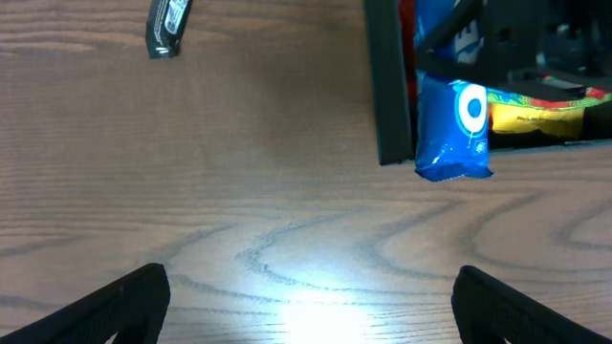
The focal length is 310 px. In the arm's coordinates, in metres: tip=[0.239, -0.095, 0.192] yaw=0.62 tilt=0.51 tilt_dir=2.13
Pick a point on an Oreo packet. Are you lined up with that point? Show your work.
Oreo packet: pixel (453, 113)
Where the gripper would land: (299, 220)
Gap right in the image ≈ 0.095 m
Gap up in the image ≈ 0.077 m
Image right, in the arm's axes = (cos(yaw), sin(yaw)) = (cos(0.62), sin(0.62)) = (0.814, 0.581)
Image up, in the arm's axes = (-sin(yaw), cos(yaw)) = (-0.581, 0.814)
Move = gap right · image right + gap up · image up = 0.095 · (0.814, 0.581) + 0.077 · (-0.581, 0.814) = (0.033, 0.118) m
Target = tip + move = (0.239, -0.095) + (0.033, 0.118) = (0.272, 0.023) m
Length of the move = √(0.033² + 0.118²) = 0.123 m
Lined up (within 0.02 m)? 0.123 ≥ 0.02, so no
